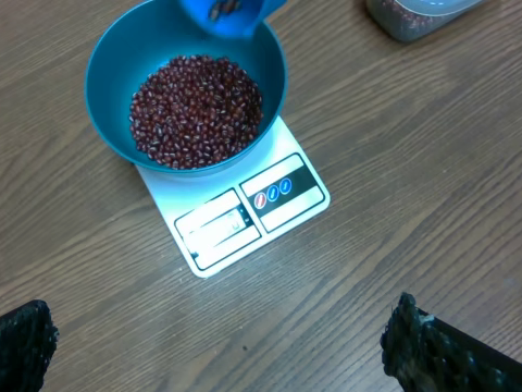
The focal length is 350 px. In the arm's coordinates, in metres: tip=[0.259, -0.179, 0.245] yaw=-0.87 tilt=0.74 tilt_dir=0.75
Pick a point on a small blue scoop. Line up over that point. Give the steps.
Small blue scoop: at (236, 25)
Going straight down, the gripper lands at: (236, 308)
Offset right in the image ~ 0.001 m
Offset up in the image ~ 0.225 m
Image right, in the arm's axes = (cos(yaw), sin(yaw)) = (cos(-0.87), sin(-0.87)) = (0.645, -0.764)
Image up, in the arm's axes = (-sin(yaw), cos(yaw)) = (0.764, 0.645)
Move = offset right * image right + offset up * image up = 0.001 * (0.645, -0.764) + 0.225 * (0.764, 0.645) = (0.173, 0.144) m
New position = tip + move = (0.259, -0.179) + (0.173, 0.144) = (0.432, -0.035) m
Length of the move = sqrt(0.173**2 + 0.144**2) = 0.225 m
Already lined up (within 0.02 m)? 0.225 >= 0.02, so no
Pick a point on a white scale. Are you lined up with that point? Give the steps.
White scale: at (228, 210)
Going straight down, the gripper lands at: (236, 308)
Offset right in the image ~ -0.007 m
Offset up in the image ~ 0.091 m
Image right, in the arm's axes = (cos(yaw), sin(yaw)) = (cos(-0.87), sin(-0.87)) = (0.645, -0.764)
Image up, in the arm's axes = (-sin(yaw), cos(yaw)) = (0.764, 0.645)
Move = offset right * image right + offset up * image up = -0.007 * (0.645, -0.764) + 0.091 * (0.764, 0.645) = (0.065, 0.064) m
New position = tip + move = (0.259, -0.179) + (0.065, 0.064) = (0.324, -0.115) m
Length of the move = sqrt(0.065**2 + 0.064**2) = 0.091 m
Lined up (within 0.02 m)? 0.091 >= 0.02, so no
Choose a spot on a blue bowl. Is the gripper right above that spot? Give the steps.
Blue bowl: at (153, 34)
Going straight down, the gripper lands at: (236, 308)
Offset right in the image ~ -0.078 m
Offset up in the image ~ 0.247 m
Image right, in the arm's axes = (cos(yaw), sin(yaw)) = (cos(-0.87), sin(-0.87)) = (0.645, -0.764)
Image up, in the arm's axes = (-sin(yaw), cos(yaw)) = (0.764, 0.645)
Move = offset right * image right + offset up * image up = -0.078 * (0.645, -0.764) + 0.247 * (0.764, 0.645) = (0.138, 0.219) m
New position = tip + move = (0.259, -0.179) + (0.138, 0.219) = (0.397, 0.040) m
Length of the move = sqrt(0.138**2 + 0.219**2) = 0.259 m
Lined up (within 0.02 m)? 0.259 >= 0.02, so no
